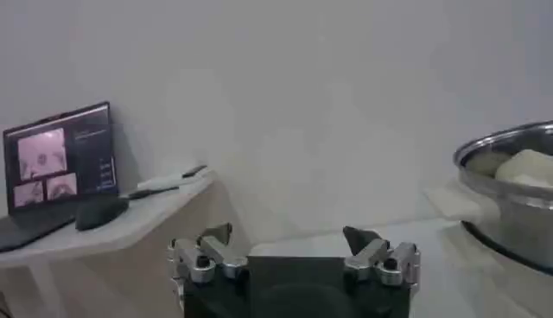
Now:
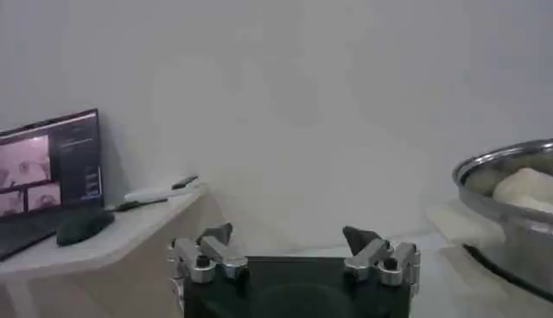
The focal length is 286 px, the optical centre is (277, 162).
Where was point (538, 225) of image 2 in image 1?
[534, 201]
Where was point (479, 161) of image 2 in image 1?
[479, 143]
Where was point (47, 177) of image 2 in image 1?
[64, 168]
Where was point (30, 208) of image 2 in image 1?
[49, 198]
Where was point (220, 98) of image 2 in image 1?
[227, 87]
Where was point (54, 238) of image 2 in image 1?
[73, 224]
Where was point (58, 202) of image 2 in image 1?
[74, 192]
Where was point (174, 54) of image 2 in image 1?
[181, 46]
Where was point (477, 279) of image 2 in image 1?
[475, 255]
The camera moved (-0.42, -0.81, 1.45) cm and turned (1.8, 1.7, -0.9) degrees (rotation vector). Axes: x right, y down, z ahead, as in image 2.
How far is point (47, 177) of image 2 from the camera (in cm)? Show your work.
Match in image 1: (64, 168)
Lens distortion: small
Corrected for the turn = (64, 168) rotated by (-1.8, -1.7, 0.9) degrees = (50, 174)
Parallax in x = 50 − 47 = 3 px, too small to triangulate
Estimated depth ≈ 73.6 cm
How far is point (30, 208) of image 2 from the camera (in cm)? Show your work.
Match in image 1: (49, 198)
Lens distortion: small
Corrected for the turn = (49, 198) rotated by (-1.8, -1.7, 0.9) degrees = (33, 204)
Parallax in y = 204 − 208 = -4 px, too small to triangulate
Estimated depth ≈ 73.6 cm
